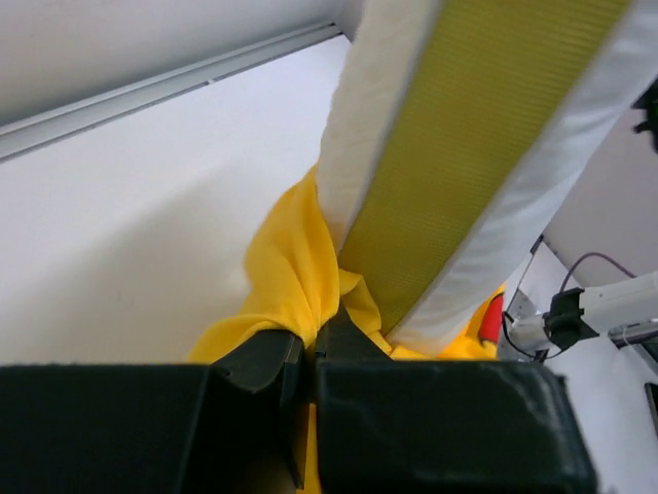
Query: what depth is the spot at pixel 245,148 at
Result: 67.2 centimeters, roughly.
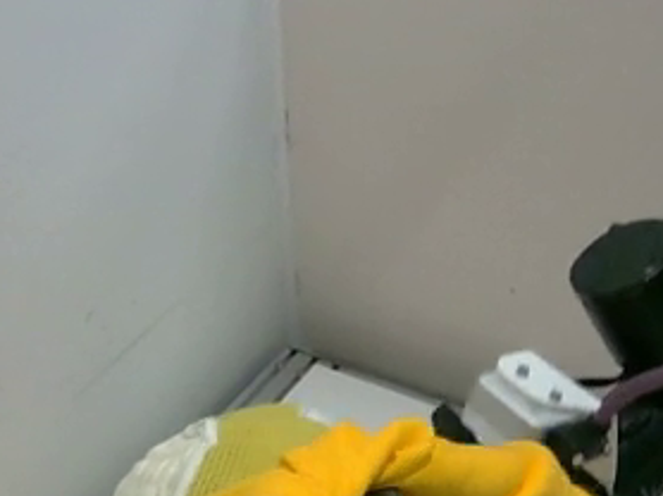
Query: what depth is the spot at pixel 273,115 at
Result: 103.1 centimeters, roughly.
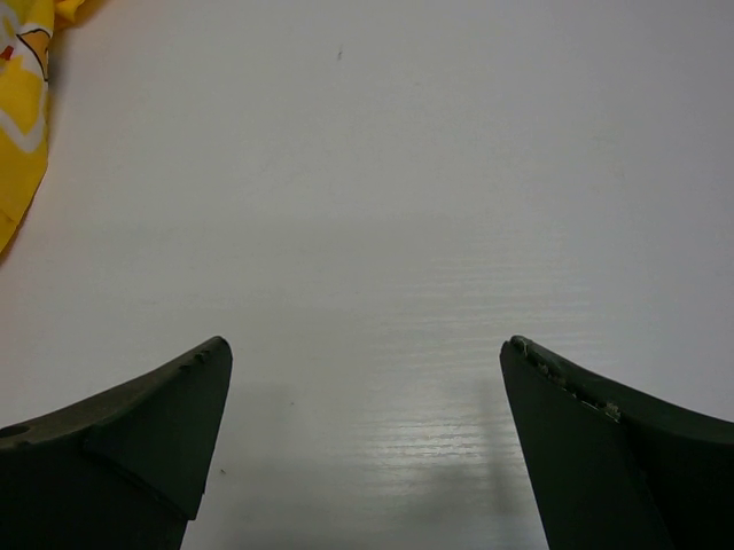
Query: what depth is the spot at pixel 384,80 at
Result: 27.1 centimeters, roughly.
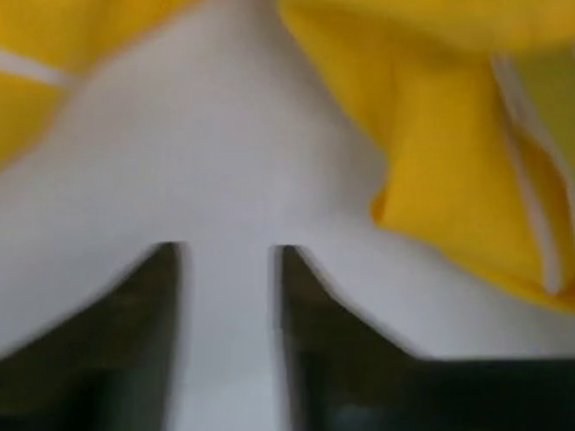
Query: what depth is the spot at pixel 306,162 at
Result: 27.3 centimeters, roughly.
